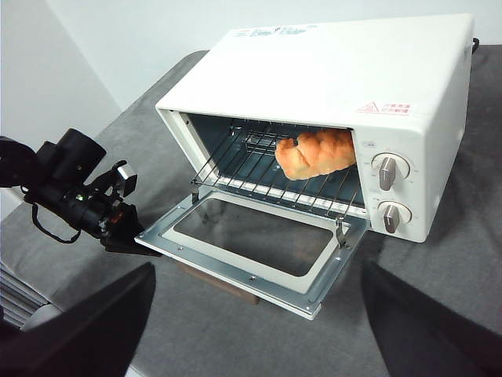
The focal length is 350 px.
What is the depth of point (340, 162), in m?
0.435
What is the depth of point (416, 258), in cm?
44.4
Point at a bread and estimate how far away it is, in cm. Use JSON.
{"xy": [323, 152], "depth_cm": 43.5}
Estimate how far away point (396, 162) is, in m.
0.346
